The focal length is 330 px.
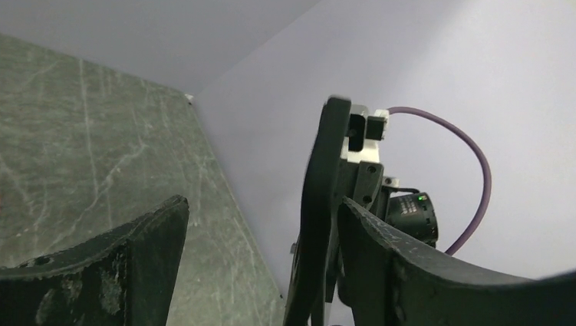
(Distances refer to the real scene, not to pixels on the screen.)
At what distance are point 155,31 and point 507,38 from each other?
0.767m

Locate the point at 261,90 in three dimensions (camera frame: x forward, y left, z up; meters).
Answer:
(0.931, 0.074, 0.203)

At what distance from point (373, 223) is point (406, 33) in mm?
816

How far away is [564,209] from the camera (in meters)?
0.709

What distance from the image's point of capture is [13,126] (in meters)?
0.456

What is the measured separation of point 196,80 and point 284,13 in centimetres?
30.3

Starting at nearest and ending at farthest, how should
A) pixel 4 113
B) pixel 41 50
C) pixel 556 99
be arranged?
pixel 4 113 → pixel 41 50 → pixel 556 99

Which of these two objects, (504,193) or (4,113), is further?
(504,193)

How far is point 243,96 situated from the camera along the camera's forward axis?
951mm

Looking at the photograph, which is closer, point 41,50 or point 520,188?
point 41,50

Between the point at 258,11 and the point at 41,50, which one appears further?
the point at 258,11

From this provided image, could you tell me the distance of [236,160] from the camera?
95.5cm

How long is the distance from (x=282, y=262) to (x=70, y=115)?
0.613 m

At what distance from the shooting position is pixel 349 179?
29.6 cm

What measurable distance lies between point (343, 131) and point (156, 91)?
2.586 ft

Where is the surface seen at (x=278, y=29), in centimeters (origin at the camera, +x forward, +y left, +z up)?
(91.1, 2.6, 36.8)

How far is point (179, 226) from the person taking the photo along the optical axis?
0.135 meters

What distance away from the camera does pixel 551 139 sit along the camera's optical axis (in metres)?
0.715

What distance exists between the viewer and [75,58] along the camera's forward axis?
2.072ft

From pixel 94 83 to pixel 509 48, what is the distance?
34.81 inches

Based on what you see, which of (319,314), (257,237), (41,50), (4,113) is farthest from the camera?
(257,237)

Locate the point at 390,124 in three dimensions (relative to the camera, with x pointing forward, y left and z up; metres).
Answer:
(0.816, -0.248, 0.093)

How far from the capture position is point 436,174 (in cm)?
78.1
